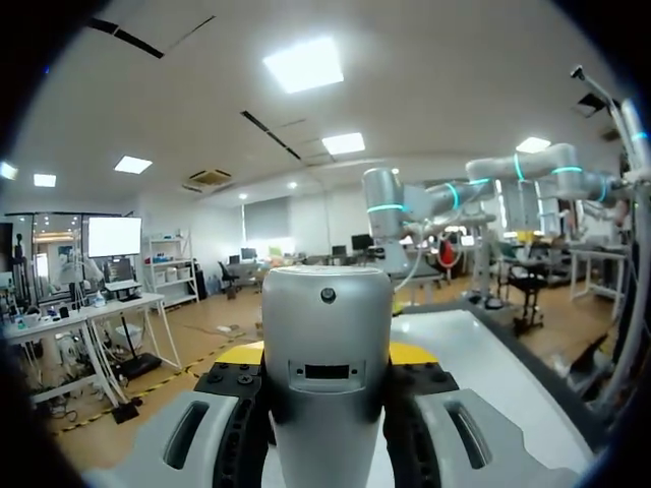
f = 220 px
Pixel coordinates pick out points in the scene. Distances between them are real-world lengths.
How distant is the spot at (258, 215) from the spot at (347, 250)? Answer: approx. 251.5 centimeters
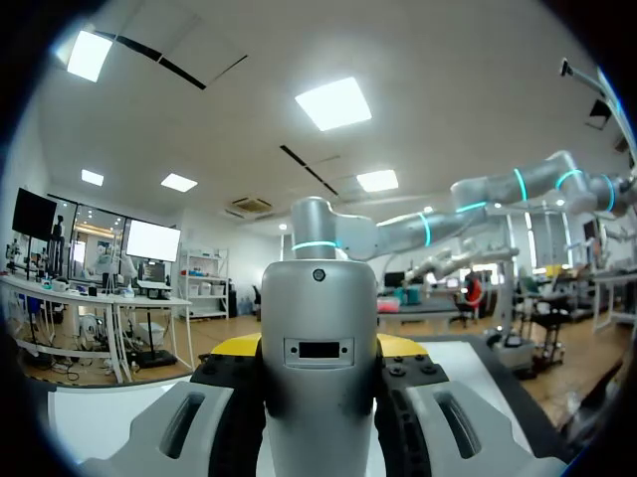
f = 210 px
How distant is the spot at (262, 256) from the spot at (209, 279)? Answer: approx. 198.3 centimeters
